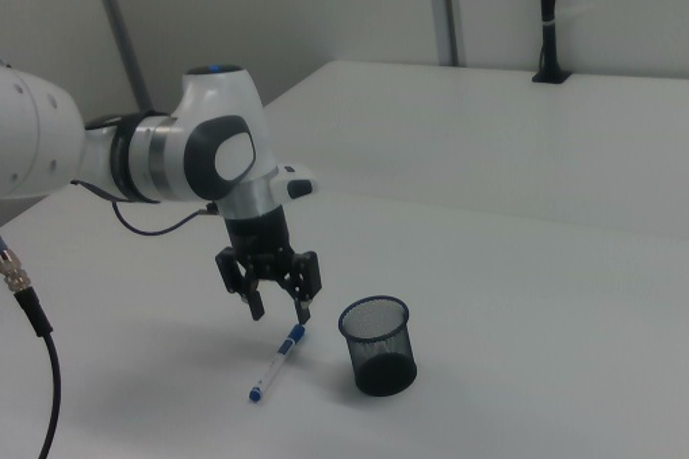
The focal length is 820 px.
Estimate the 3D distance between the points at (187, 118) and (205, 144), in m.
0.04
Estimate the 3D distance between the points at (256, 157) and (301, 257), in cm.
14.6
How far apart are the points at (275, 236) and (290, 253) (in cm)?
3.8
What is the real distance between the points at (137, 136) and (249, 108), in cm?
13.2
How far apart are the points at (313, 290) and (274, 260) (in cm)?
6.4
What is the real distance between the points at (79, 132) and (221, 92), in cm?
24.2
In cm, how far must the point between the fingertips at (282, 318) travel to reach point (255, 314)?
3.7
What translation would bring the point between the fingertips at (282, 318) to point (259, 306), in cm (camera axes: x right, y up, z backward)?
-3.3, 1.6, -0.8
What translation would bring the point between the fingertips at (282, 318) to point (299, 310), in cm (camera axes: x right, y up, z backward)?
3.0, 1.4, 3.4
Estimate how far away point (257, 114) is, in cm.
97.5
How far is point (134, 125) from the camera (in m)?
0.91
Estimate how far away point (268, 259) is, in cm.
106.6
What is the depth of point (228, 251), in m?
1.10
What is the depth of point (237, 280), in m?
1.12
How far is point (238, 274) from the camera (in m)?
1.12
